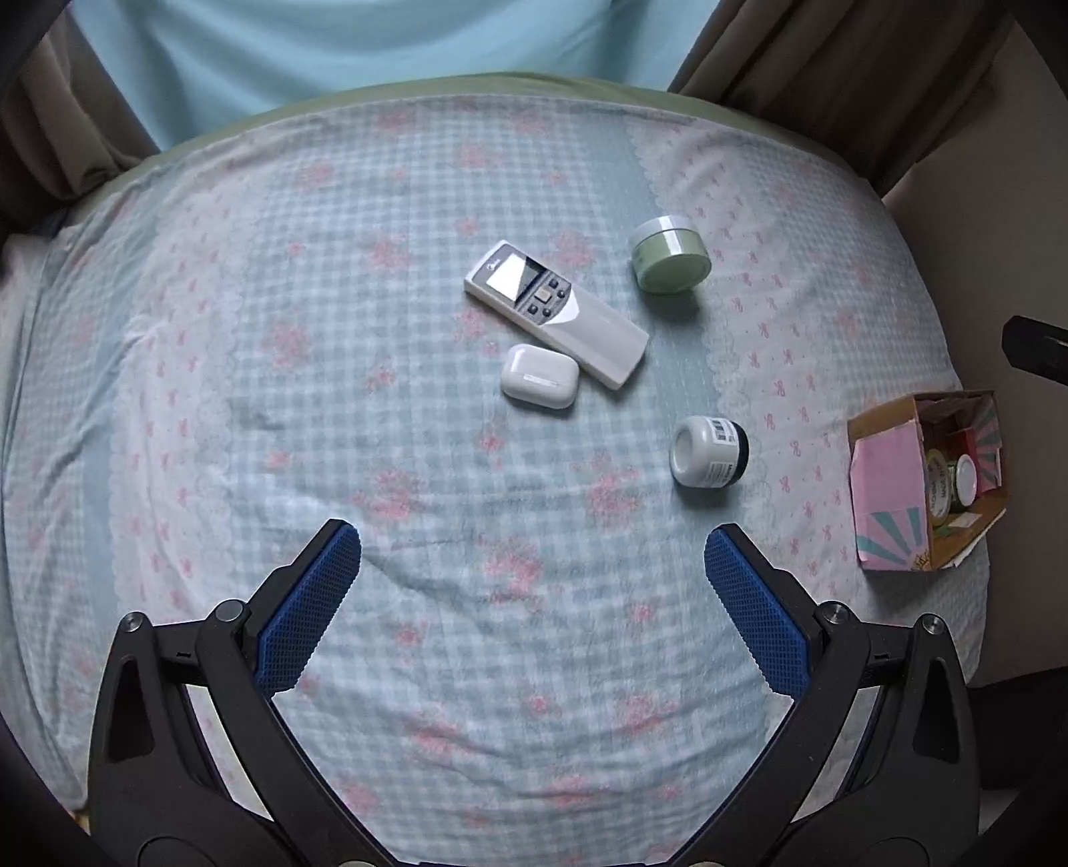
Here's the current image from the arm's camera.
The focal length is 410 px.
As far as I can tell, the sheet at pixel (261,350) is 294 mm from the camera.
Looking through the camera, the white air-conditioner remote is about 323 mm away.
From one end to the other, the white air-conditioner remote is roughly 155 mm.
